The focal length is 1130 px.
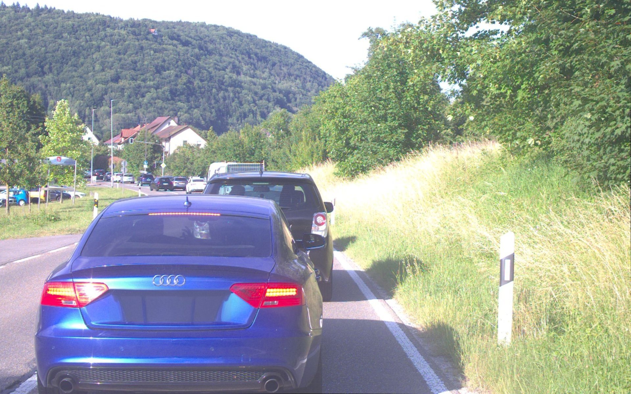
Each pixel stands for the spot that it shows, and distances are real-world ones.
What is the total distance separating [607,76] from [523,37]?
6150 millimetres

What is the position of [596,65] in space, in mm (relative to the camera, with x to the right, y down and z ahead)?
(5068, -2271, 20146)

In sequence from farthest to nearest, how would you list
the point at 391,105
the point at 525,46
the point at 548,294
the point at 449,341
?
the point at 391,105
the point at 525,46
the point at 548,294
the point at 449,341

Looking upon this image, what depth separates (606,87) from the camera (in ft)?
66.5

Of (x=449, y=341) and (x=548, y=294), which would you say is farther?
(x=548, y=294)

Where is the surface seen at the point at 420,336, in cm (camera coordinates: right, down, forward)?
(108, 144, 1133)

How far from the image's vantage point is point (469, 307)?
1190 cm

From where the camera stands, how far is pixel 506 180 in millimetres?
29469

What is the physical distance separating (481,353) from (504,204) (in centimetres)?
1620

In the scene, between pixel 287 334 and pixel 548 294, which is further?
pixel 548 294

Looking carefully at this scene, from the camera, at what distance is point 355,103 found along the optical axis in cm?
6564

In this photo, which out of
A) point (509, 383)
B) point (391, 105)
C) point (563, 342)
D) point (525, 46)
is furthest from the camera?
point (391, 105)

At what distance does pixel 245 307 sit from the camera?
6.47 meters

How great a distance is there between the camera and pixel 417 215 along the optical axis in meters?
29.2

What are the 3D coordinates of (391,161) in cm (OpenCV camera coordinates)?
(401, -160, 5784)

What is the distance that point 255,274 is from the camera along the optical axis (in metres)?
6.56

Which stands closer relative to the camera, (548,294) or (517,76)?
(548,294)

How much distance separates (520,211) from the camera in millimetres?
21263

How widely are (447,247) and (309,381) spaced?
45.3ft

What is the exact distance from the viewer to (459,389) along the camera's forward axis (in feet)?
27.1

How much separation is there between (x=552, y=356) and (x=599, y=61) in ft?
40.8

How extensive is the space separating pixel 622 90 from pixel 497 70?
7663mm

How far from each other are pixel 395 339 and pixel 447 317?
0.76 m
